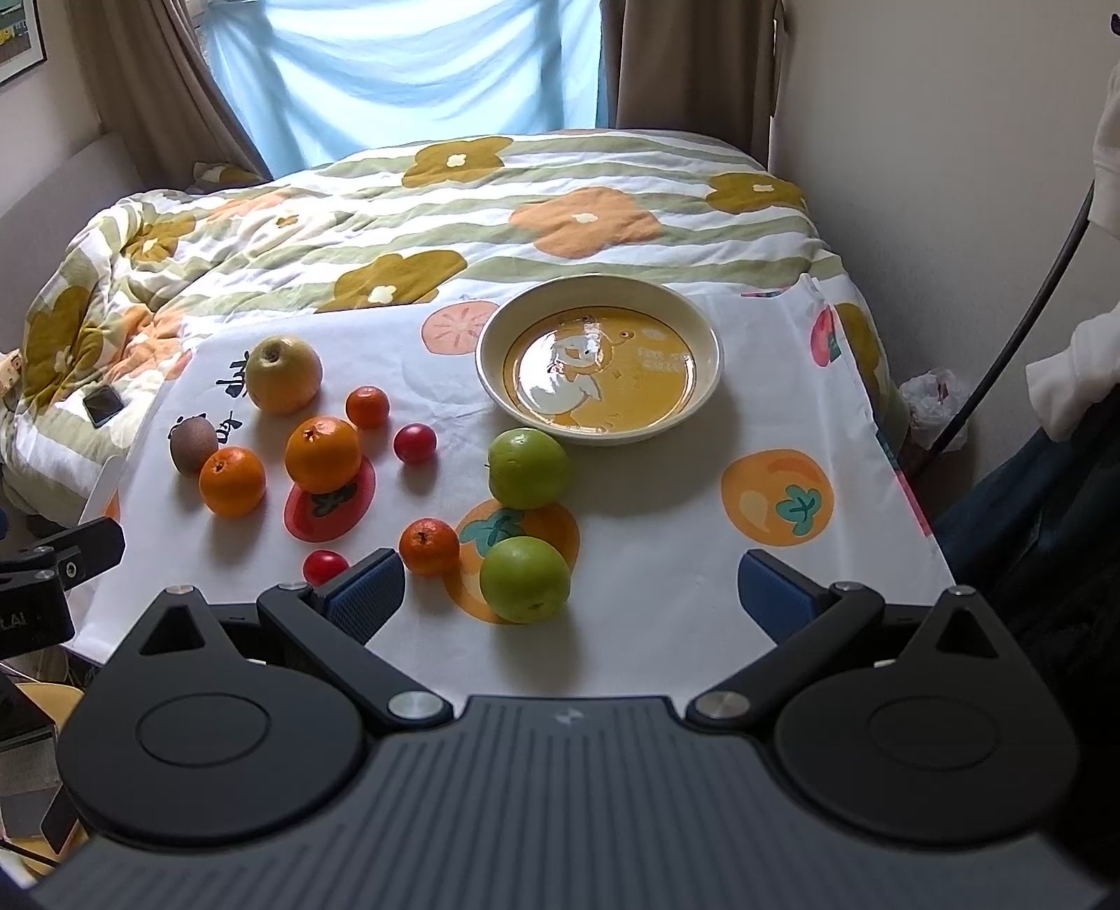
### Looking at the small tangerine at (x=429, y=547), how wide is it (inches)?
1.6 in

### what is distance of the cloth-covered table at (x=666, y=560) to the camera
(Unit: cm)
33.6 cm

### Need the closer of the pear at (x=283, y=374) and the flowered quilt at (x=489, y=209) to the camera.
The pear

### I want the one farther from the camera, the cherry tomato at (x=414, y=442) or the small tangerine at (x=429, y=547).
The cherry tomato

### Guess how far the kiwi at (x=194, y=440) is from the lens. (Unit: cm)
37.7 cm

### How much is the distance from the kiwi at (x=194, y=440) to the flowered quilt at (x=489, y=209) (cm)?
80.7 cm

